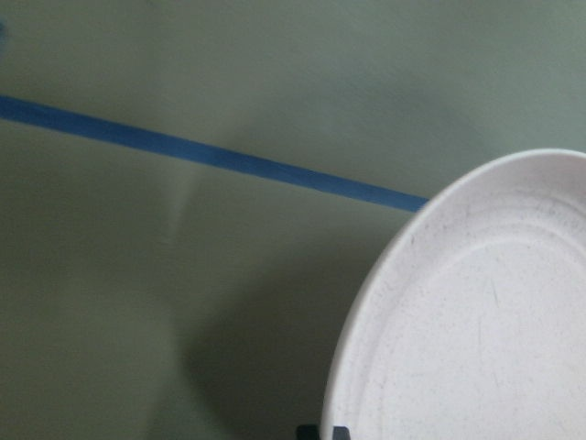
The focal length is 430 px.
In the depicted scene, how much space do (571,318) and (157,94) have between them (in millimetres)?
236

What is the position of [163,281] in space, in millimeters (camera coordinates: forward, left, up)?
(198, 60, -28)

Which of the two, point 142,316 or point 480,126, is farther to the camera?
point 480,126

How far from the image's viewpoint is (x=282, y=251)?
22.0 centimetres

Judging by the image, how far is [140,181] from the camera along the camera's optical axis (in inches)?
7.70

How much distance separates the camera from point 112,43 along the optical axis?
0.191 meters

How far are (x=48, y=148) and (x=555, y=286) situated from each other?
25.0cm

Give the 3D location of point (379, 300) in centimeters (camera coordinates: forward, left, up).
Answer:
(16.7, -3.4, -3.0)

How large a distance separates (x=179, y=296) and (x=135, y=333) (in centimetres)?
2.5

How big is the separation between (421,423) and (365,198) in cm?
11.5

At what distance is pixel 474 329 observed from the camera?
195 millimetres

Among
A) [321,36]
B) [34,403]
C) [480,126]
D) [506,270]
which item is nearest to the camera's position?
[34,403]

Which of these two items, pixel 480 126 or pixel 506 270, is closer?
pixel 506 270

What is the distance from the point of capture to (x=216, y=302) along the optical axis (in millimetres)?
207

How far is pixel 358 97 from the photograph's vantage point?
0.234 m

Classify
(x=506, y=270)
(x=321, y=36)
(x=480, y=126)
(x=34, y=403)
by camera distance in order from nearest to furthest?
(x=34, y=403)
(x=506, y=270)
(x=321, y=36)
(x=480, y=126)

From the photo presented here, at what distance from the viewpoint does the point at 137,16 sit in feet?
0.639

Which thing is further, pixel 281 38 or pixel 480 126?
pixel 480 126

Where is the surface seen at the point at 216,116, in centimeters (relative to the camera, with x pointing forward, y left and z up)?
(20.8, 3.7, 5.1)

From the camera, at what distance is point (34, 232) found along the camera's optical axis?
181 mm

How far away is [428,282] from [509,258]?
0.050m

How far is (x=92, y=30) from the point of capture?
7.42 inches

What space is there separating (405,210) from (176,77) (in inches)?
5.61
